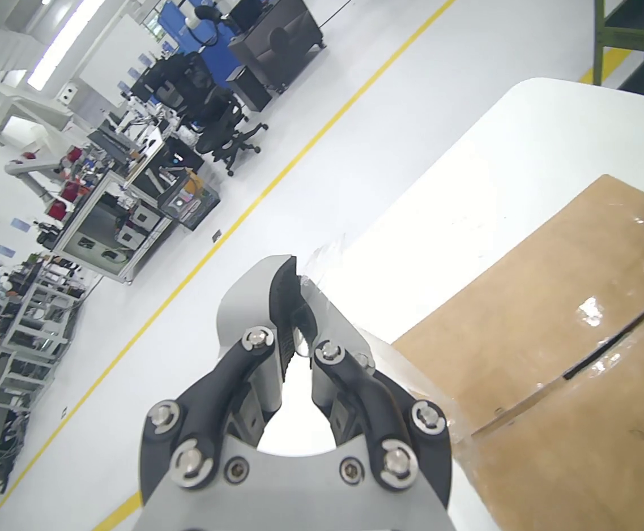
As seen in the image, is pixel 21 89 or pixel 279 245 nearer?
pixel 279 245

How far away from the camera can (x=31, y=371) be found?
321.1 centimetres

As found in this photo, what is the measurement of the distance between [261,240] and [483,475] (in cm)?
188.6

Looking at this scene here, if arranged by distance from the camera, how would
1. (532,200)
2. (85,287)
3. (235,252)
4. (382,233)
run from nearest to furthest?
(532,200) → (382,233) → (235,252) → (85,287)

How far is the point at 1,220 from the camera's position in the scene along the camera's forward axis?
428.2 cm

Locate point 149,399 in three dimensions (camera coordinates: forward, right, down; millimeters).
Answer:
(1788, -1255, 982)

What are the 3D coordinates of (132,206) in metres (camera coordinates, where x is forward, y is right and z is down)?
(2.985, -2.231, -0.701)

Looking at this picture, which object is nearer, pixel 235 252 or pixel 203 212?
pixel 235 252

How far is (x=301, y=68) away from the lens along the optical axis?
3.321 metres

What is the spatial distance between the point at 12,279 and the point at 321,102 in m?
5.436

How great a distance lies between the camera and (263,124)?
2.989 metres

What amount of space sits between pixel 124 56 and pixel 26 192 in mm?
3377

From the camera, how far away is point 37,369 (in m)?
3.253

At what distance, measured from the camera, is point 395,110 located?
188.2cm

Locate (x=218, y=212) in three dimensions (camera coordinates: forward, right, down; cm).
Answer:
(261.8, -102.2, -52.6)

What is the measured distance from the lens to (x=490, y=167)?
56.0cm

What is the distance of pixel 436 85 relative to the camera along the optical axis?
1.783 metres

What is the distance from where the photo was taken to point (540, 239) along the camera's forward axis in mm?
293

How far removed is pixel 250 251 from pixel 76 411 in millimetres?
2516

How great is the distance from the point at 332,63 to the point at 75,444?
177.17 inches

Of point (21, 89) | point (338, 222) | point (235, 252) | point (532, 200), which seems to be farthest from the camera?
point (21, 89)

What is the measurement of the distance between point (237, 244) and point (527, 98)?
6.286 feet

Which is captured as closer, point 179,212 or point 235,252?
point 235,252
